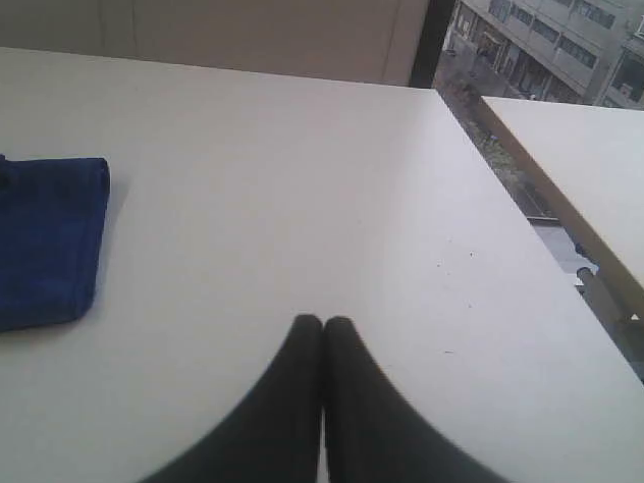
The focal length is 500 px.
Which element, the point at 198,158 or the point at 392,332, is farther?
the point at 198,158

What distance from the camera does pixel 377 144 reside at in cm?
55.6

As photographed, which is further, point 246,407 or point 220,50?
point 220,50

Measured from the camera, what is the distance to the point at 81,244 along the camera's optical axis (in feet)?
1.131

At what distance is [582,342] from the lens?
0.358 m

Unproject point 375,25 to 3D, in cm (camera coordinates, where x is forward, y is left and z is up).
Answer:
(84.4, -9.1, 36.6)

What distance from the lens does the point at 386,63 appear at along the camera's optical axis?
898 millimetres

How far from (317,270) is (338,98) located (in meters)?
0.337

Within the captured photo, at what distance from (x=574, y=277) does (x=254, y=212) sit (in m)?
0.285

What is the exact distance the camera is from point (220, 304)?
339 millimetres

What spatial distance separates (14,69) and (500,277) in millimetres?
570

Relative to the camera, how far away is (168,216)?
40.5 centimetres

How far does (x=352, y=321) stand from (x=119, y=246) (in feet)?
0.584

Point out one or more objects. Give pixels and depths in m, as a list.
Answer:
- blue towel (43,244): 0.338 m

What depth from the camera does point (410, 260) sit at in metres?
0.404

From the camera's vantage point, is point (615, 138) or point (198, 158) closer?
point (198, 158)

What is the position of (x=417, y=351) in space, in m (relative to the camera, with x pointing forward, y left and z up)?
(0.332, -0.062, -0.071)

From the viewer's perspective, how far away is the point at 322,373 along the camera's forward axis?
9.4 centimetres
